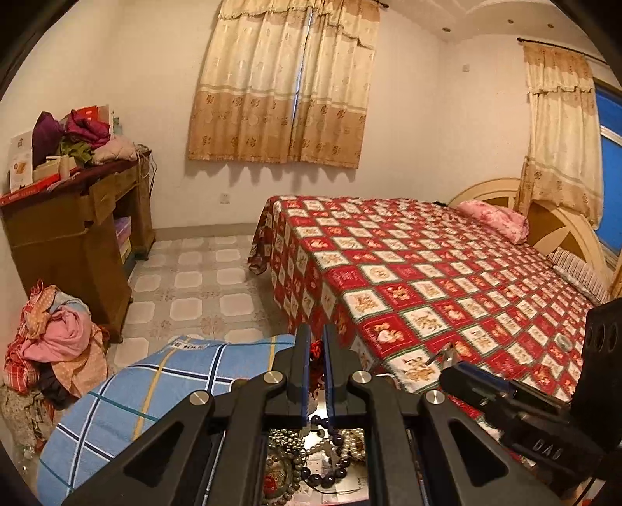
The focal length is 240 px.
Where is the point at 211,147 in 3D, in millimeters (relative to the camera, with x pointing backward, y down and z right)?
(-1549, -927, -787)

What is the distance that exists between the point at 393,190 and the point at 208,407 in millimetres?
2660

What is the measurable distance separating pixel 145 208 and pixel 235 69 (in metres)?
1.26

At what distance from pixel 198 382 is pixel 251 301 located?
1107 millimetres

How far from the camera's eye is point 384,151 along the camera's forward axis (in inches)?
83.62

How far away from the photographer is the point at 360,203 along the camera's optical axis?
4.207 feet

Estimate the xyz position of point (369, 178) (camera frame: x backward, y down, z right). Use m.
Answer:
(-2.243, -0.899, 0.556)

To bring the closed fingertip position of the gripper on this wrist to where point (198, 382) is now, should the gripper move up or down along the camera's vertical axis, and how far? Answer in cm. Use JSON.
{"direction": "down", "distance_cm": 11.5}

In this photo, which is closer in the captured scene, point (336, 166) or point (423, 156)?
point (336, 166)

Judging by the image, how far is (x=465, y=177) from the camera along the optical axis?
1.92 metres

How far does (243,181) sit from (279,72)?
98.1 cm

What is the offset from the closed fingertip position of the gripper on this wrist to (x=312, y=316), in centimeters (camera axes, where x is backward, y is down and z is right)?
(-57.1, 10.8, -0.3)

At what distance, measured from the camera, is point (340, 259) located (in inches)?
25.58

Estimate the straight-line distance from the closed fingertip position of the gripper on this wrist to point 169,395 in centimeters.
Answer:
24.8

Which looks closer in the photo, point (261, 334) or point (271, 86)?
point (261, 334)

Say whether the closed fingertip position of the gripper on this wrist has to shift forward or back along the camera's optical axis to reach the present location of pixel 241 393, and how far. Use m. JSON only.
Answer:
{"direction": "back", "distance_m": 0.061}

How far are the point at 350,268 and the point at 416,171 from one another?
231.2 cm

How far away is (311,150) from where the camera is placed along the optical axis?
5.947 feet

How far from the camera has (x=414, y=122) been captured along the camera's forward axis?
2032 mm

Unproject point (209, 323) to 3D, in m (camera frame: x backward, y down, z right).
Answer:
(-1.141, 0.284, -0.541)

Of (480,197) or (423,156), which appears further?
(423,156)

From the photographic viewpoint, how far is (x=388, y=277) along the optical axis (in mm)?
590

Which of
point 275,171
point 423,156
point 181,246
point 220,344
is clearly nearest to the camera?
point 220,344

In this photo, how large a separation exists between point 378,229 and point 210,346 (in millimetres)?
790

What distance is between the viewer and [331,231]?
0.82 m

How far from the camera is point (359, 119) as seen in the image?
5.993ft

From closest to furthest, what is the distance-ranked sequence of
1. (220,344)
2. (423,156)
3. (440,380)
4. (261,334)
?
(440,380)
(220,344)
(261,334)
(423,156)
